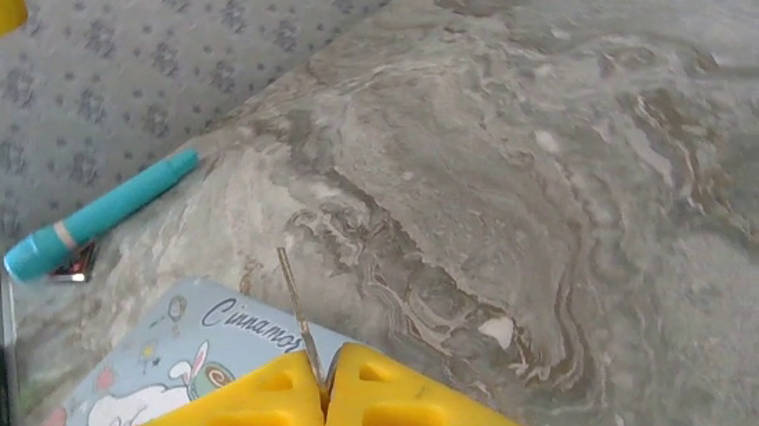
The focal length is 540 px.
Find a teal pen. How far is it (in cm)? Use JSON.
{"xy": [50, 245], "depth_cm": 56.9}
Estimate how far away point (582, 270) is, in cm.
32.1
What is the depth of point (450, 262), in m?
0.368
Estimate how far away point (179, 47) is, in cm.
73.4
